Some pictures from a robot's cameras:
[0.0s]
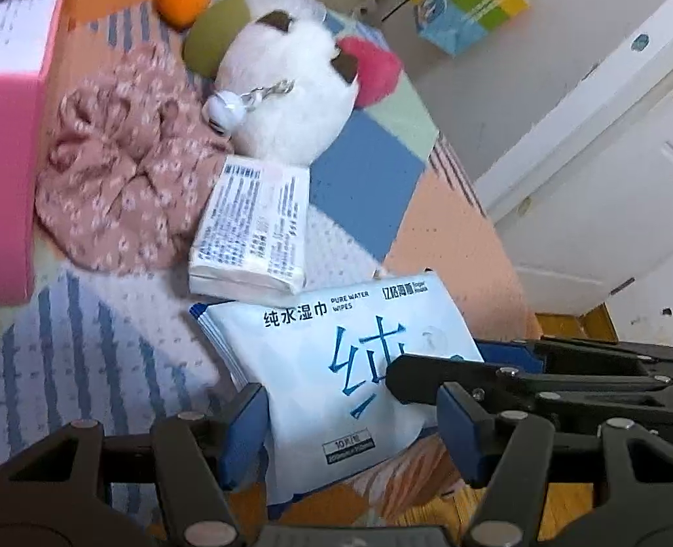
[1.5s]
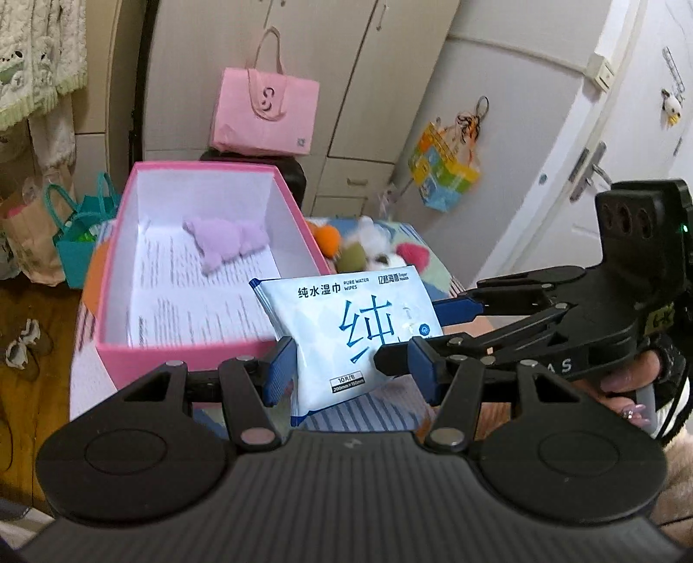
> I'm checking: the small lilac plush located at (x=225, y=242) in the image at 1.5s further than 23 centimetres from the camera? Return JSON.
{"value": true}
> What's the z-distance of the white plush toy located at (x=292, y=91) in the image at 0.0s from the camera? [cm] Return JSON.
{"value_cm": 22.2}
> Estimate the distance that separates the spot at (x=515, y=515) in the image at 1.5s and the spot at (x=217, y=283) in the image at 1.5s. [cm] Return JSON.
{"value_cm": 39.8}
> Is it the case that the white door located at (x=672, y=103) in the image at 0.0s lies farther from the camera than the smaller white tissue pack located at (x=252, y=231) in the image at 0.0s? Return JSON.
{"value": true}
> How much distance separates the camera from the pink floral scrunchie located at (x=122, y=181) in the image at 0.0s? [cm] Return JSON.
{"value_cm": 18.1}
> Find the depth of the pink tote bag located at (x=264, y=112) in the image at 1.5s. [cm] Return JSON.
{"value_cm": 89.1}
